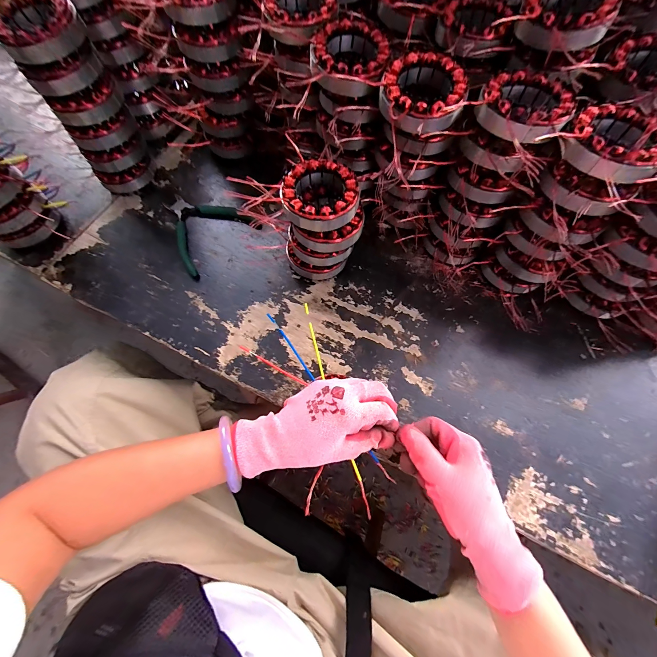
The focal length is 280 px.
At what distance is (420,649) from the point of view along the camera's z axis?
335 millimetres

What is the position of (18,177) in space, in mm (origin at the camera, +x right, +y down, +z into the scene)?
(-399, -194, 364)

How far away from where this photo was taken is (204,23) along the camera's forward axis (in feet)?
1.127

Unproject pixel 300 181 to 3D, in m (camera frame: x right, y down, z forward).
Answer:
(-0.032, -0.168, 0.325)

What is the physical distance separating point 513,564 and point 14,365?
1.455 m

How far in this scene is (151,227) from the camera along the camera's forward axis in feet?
1.426

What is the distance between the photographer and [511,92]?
29.7 cm

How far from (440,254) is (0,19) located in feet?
1.838

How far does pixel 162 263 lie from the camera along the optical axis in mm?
414

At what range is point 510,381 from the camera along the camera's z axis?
1.173ft

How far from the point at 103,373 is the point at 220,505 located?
25.7 cm

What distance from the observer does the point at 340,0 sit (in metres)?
0.351

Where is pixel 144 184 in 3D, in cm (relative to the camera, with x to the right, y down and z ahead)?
(-29.4, -23.0, 45.4)

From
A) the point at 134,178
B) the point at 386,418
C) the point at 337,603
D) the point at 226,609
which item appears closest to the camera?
the point at 386,418

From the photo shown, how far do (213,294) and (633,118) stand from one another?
19.58 inches

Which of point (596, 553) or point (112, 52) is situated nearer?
point (596, 553)

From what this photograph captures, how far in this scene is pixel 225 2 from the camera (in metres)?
0.335

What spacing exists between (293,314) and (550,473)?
0.355 m

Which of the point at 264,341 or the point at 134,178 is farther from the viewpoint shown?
the point at 134,178

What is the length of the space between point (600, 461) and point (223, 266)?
531mm

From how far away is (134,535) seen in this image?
34.4cm

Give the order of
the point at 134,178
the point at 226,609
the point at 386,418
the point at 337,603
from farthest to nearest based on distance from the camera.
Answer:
the point at 134,178, the point at 337,603, the point at 226,609, the point at 386,418
